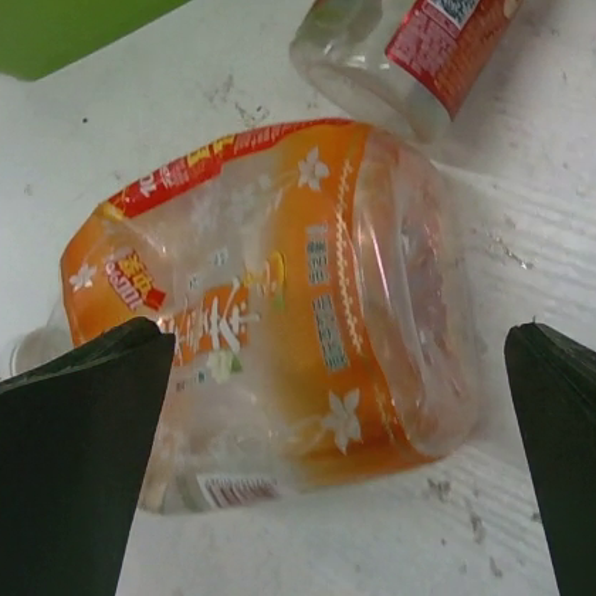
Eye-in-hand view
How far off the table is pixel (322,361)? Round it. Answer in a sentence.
It's 7 centimeters up.
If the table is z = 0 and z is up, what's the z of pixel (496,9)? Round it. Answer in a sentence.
Its height is 4 centimeters.
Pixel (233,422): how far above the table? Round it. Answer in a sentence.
Its height is 6 centimeters.
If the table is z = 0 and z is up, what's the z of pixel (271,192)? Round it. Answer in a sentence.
Its height is 6 centimeters.
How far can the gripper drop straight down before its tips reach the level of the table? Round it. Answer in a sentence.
The tips are 7 centimeters up.
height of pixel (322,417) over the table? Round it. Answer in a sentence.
It's 6 centimeters up.
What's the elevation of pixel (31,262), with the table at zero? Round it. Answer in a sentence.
Its height is 0 centimeters.
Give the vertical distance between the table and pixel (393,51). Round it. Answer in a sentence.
It's 6 centimeters up.
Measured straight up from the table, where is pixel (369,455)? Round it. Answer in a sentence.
Its height is 6 centimeters.
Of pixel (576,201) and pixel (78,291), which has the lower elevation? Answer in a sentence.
It's pixel (576,201).
